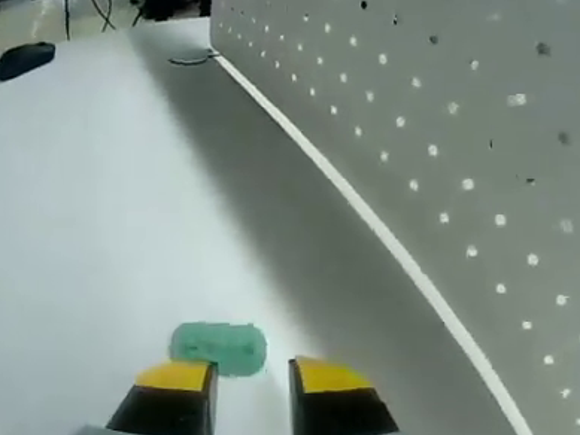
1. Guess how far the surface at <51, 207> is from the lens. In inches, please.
6.6 inches from the camera.
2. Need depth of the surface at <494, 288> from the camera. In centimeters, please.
Approximately 13.9 centimeters.
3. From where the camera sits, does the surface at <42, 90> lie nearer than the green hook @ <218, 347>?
No
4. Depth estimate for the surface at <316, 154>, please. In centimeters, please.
It's about 25.2 centimeters away.
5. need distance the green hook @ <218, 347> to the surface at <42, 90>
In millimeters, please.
Close to 348 millimeters.
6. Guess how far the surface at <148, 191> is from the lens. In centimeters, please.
Somewhere near 19.6 centimeters.
